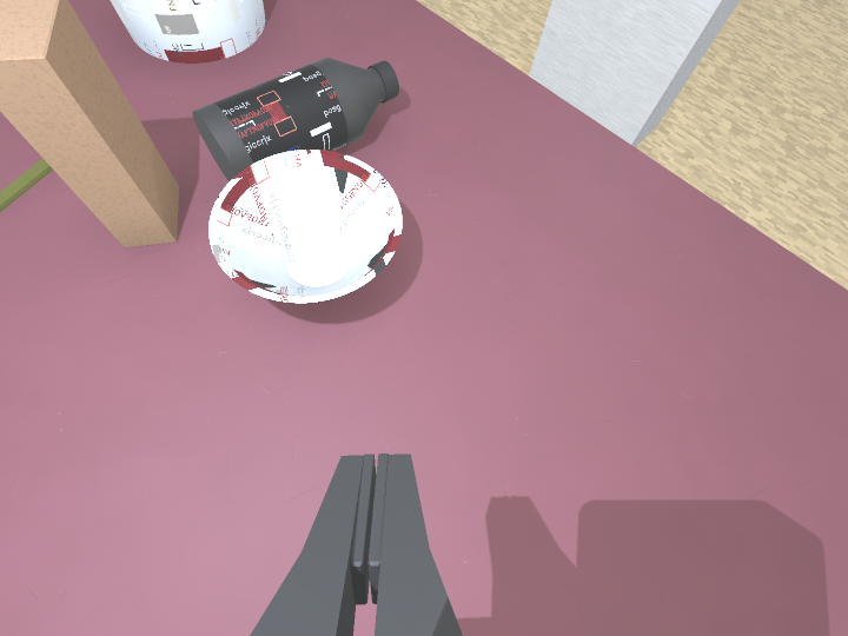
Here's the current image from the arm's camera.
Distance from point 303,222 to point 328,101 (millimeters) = 92 mm
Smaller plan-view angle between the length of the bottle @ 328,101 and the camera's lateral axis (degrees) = 38 deg
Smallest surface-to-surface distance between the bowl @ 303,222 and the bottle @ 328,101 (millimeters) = 16 mm
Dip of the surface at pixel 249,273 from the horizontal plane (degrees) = 56 deg
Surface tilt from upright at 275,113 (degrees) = 60 deg
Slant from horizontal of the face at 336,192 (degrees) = 54 deg
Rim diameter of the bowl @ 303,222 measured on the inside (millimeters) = 114 mm
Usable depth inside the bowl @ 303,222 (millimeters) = 47 mm
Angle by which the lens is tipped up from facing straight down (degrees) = 26 deg
